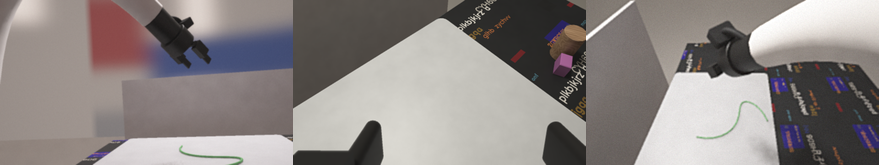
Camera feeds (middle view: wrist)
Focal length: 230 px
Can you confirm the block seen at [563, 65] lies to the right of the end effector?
yes
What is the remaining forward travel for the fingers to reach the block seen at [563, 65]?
319mm from the fingertips.
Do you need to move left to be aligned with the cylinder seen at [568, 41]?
no
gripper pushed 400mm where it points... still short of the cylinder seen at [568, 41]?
no
